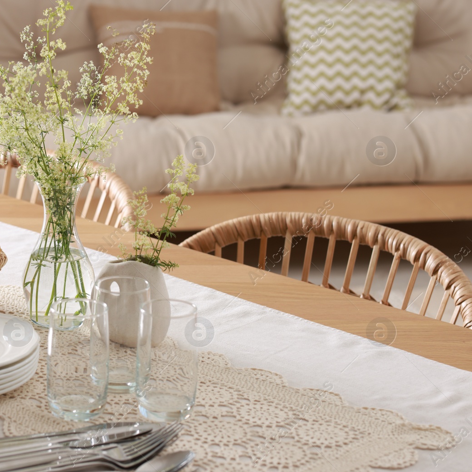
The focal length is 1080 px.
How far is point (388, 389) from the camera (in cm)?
125.9
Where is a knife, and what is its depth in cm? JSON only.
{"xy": [58, 445], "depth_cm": 110.5}
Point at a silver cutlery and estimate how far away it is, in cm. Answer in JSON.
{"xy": [77, 455], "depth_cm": 108.9}
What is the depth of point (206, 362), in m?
1.299
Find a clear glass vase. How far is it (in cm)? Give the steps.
Position in the image: (57, 256)
Edges: (48, 326), (65, 186)
Apparent span = √((65 − 48)² + (326 − 186)²) = 141 px
Real span ≈ 17.3 cm
Depth = focal length × real span / apparent span = 1080 × 17.3 / 141 = 132.5 cm
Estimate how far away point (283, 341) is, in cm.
136.7
